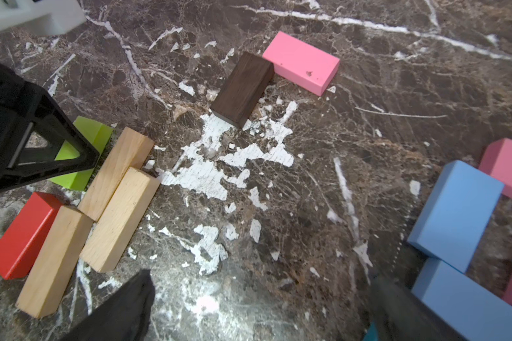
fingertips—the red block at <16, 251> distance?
22.2 cm away.
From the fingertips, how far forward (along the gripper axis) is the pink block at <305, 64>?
Estimated 13.6 cm.
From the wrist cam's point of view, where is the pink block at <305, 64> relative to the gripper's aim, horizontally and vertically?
You'd go 3.6 cm to the right and 6.9 cm up.
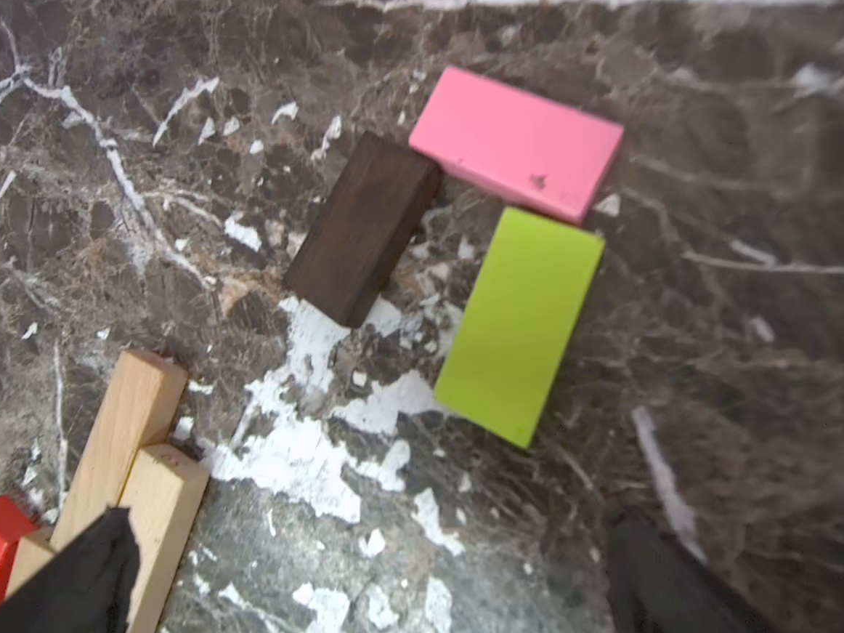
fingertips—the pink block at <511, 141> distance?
11.2 cm away.
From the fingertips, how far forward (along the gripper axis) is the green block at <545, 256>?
Estimated 6.7 cm.
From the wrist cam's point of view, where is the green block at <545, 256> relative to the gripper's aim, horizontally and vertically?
You'd go 5.1 cm to the right and 2.3 cm up.
